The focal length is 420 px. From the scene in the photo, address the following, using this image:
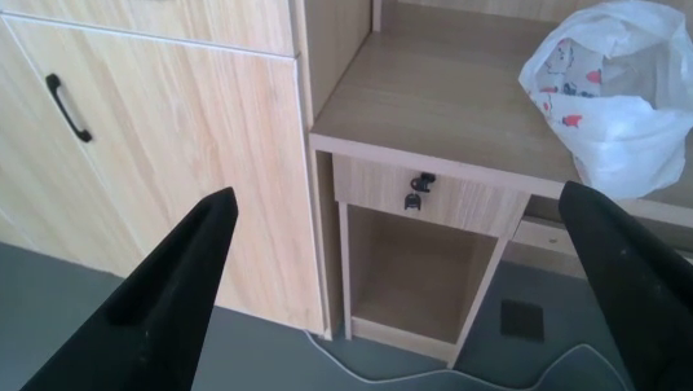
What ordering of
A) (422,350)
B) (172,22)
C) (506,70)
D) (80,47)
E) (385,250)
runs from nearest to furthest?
(172,22), (80,47), (506,70), (422,350), (385,250)

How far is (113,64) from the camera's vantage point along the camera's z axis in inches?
24.59

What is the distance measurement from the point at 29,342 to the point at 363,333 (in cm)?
85.4

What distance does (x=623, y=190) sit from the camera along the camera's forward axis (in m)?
0.512

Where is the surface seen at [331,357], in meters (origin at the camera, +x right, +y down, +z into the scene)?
(-0.038, 0.414, 1.056)

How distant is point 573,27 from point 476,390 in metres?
0.804

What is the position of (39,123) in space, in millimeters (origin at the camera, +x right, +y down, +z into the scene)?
(-545, -126, 771)

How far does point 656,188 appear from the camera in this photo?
520 mm

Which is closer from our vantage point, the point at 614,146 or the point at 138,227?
the point at 614,146

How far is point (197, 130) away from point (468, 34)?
51.6cm

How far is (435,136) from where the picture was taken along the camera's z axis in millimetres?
606

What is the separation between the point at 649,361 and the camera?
0.086m

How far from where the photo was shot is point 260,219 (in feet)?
2.545

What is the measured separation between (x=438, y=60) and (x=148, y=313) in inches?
28.63

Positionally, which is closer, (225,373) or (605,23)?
(605,23)

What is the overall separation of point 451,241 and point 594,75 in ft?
1.888

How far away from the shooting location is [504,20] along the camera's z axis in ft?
2.747

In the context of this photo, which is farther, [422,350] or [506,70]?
[422,350]

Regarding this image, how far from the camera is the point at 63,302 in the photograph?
1.155 m

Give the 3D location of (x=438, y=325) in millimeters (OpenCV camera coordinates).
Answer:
(221, 314, 996)

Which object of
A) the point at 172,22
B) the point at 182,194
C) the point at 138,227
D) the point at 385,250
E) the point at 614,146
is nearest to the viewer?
the point at 614,146

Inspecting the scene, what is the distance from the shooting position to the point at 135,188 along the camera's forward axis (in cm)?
82.2

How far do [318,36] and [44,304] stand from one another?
1094 mm
